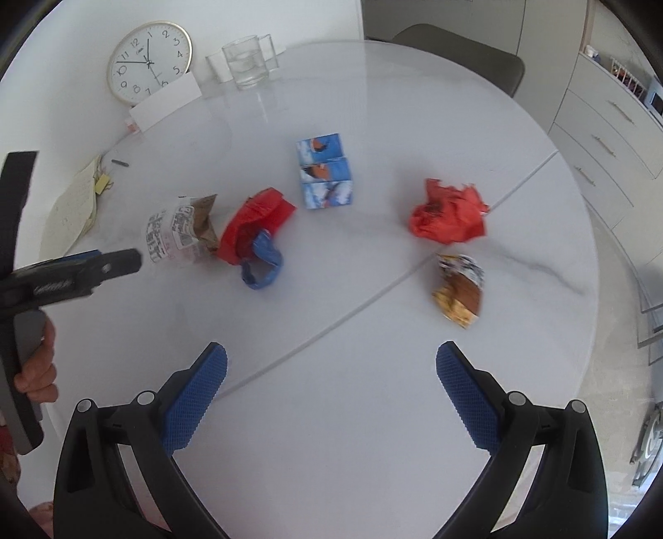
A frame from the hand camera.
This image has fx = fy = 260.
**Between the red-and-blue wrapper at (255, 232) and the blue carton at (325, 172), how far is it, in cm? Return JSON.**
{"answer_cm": 9.1}

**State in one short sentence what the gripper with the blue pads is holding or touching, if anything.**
The gripper isn't holding or touching anything; its jaws are open and empty.

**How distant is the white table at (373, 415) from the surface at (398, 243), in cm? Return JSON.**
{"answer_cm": 15.9}

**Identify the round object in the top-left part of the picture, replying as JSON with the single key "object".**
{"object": "clock"}

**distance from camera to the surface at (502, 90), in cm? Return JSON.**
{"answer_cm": 38.5}

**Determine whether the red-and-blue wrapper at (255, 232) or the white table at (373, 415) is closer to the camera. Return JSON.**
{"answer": "white table"}

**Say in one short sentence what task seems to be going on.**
Someone seems to be using hand-held grippers to clear or sort wrappers and small packages on a table.

